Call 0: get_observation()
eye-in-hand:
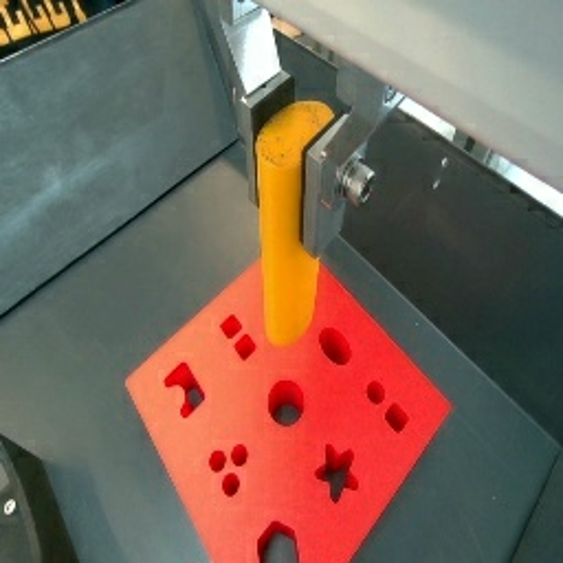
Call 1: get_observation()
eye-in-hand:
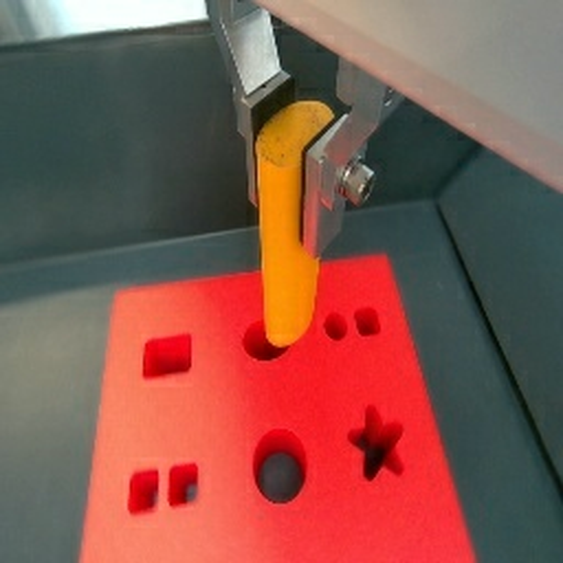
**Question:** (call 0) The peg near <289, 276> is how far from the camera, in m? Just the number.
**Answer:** 0.157

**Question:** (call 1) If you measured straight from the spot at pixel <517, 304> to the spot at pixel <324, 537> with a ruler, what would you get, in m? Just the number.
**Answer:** 0.230

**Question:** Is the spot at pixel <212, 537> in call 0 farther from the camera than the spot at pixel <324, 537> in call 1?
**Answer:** yes

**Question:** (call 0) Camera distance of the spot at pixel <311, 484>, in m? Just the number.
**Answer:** 0.301

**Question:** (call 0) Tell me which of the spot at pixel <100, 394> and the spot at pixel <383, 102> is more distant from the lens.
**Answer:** spot at pixel <100, 394>

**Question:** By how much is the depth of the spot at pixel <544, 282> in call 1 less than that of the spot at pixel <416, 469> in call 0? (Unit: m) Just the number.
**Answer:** 0.063

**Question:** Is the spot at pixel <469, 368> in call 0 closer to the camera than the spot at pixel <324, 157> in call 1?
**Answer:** no

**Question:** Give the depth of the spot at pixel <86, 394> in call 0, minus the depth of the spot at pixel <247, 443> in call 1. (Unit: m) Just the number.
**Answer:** 0.166

